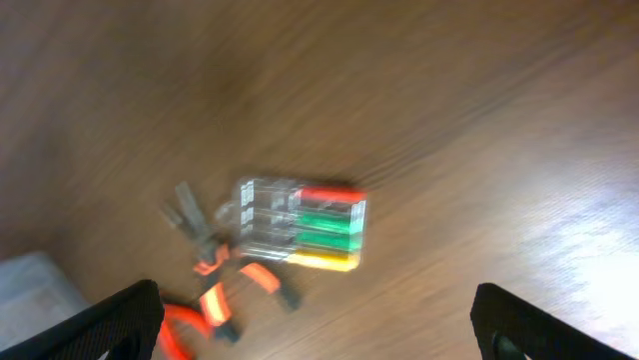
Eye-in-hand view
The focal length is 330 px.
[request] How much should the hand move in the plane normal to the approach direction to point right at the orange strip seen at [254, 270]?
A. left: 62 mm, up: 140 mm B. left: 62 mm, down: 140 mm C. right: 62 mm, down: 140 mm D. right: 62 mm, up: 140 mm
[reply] B. left: 62 mm, down: 140 mm
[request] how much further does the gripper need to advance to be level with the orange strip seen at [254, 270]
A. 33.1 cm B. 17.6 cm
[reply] B. 17.6 cm
